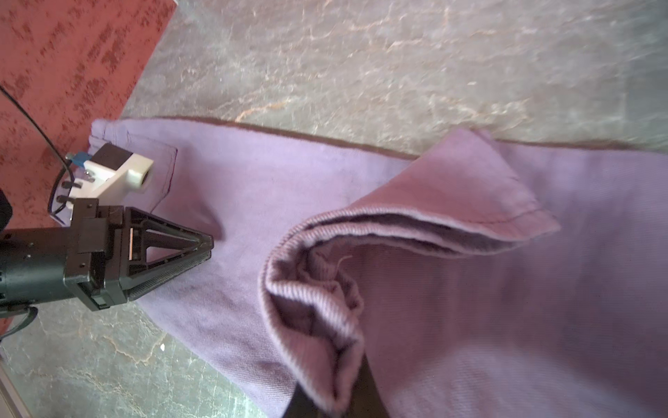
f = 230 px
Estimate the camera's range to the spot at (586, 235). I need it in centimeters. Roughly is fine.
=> 17 centimeters from the camera.
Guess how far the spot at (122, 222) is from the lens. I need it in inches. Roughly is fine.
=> I'd say 8 inches.
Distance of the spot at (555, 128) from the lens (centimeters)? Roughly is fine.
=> Its depth is about 20 centimeters.
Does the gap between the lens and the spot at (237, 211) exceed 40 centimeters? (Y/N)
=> N
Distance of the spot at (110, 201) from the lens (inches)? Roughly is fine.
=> 10 inches, roughly.
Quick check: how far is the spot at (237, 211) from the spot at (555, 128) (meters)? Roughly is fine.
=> I get 0.32 meters.
